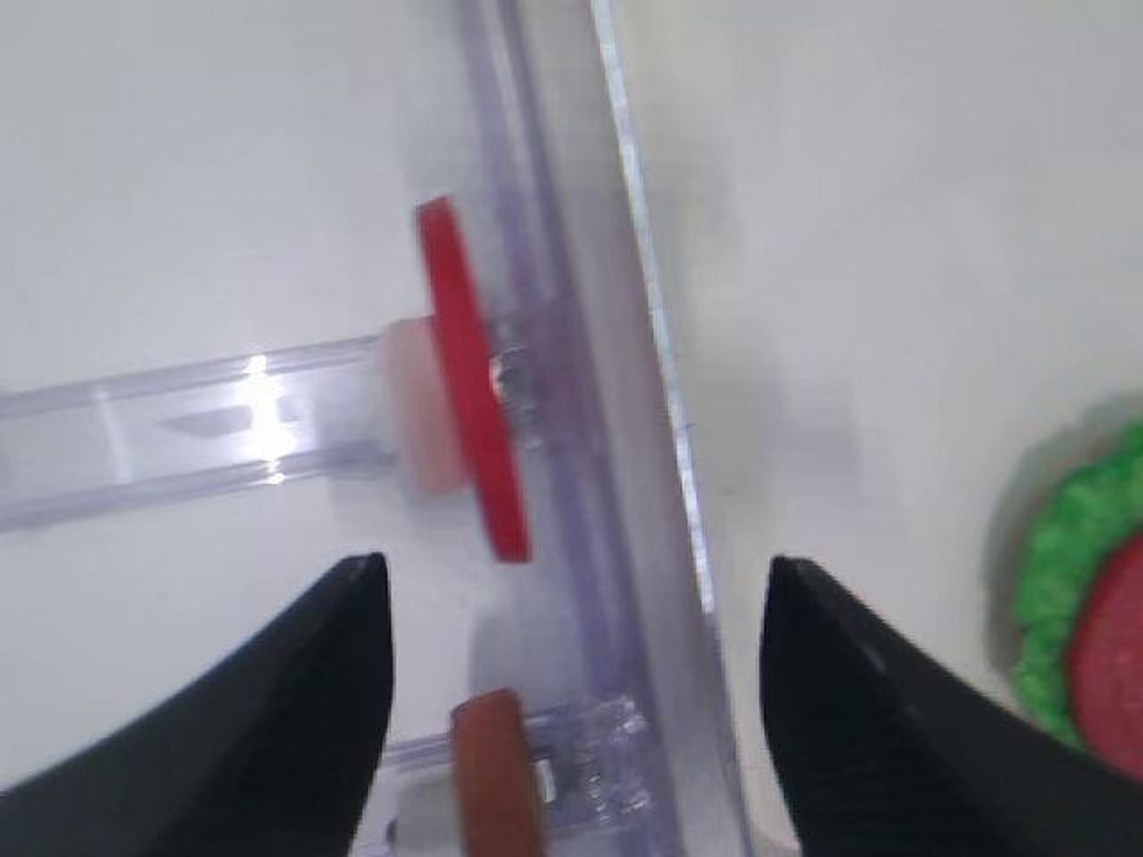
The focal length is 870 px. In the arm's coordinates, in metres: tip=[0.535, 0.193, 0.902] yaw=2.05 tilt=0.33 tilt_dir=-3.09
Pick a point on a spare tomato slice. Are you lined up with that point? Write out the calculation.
Spare tomato slice: pixel (472, 429)
Spot straight below the gripper: (540, 514)
Error right in the image ≈ -0.014 m
Error up in the image ≈ 0.019 m
Image right, in the arm's axes = (cos(yaw), sin(yaw)) = (cos(2.05), sin(2.05)) = (-0.461, 0.887)
Image up, in the arm's axes = (-sin(yaw), cos(yaw)) = (-0.887, -0.461)
Move = error right × image right + error up × image up = -0.014 × (-0.461, 0.887) + 0.019 × (-0.887, -0.461) = (-0.010, -0.021) m
New position = tip + move = (0.535, 0.193) + (-0.010, -0.021) = (0.525, 0.172) m
Length of the move = √((-0.010)² + (-0.021)²) = 0.023 m
Lined up (within 0.02 m)? 0.023 ≥ 0.02, so no
